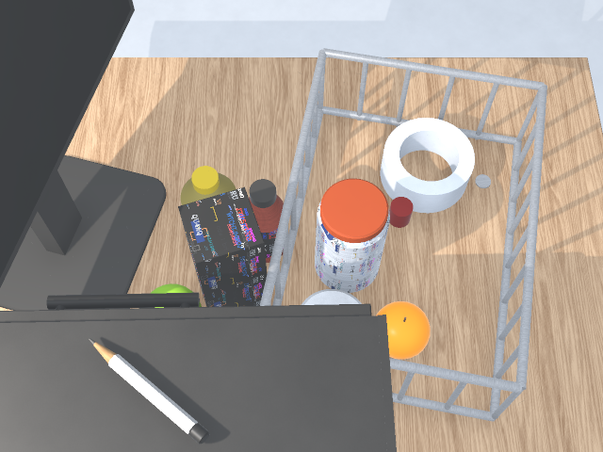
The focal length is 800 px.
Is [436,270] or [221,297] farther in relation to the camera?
[436,270]

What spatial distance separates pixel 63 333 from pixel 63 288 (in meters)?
0.470

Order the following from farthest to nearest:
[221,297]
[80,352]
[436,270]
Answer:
[436,270] > [221,297] > [80,352]

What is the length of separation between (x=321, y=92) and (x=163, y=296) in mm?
524

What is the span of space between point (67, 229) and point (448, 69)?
19.91 inches

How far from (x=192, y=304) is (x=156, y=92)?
0.580m

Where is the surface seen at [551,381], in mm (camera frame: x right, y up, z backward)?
(292, -182, -936)

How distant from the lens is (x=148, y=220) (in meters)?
1.017

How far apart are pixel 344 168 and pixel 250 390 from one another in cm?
59.3

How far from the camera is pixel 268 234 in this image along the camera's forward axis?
93.2 cm

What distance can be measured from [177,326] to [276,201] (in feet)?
1.284

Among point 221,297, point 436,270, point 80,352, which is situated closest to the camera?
point 80,352

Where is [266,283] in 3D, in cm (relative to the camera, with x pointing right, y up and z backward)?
(-3.7, -6.1, -84.6)

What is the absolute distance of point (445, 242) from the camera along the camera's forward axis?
40.03 inches

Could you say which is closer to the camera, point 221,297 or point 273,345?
point 273,345

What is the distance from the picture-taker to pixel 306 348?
0.521 metres

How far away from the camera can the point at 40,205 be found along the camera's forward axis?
2.850ft

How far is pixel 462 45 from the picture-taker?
6.627 feet

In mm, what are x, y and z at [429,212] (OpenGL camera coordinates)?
(165, 18, -1034)

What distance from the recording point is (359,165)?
42.02 inches

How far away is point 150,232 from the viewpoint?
101.1cm

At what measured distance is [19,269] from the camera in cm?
98.5
